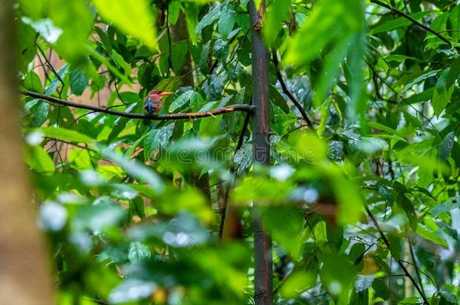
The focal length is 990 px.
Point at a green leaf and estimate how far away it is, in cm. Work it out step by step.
Pixel: (134, 169)
Endpoints: (99, 146), (164, 187)
Size in pixels = sqrt((164 - 99)^2 + (187 - 146)^2) = 77 px
Physical size ≈ 15.9 cm
Depth = focal length * physical size / size in pixels = 990 * 15.9 / 77 = 204.4 cm
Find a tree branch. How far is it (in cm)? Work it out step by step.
Pixel: (140, 115)
Endpoints: (20, 90), (251, 113)
Size in pixels = sqrt((251 - 20)^2 + (113 - 90)^2) = 232 px
Physical size ≈ 75.3 cm
Depth = focal length * physical size / size in pixels = 990 * 75.3 / 232 = 321.3 cm
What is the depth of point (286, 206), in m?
2.134
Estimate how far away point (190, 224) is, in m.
2.035
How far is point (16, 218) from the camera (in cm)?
176.2
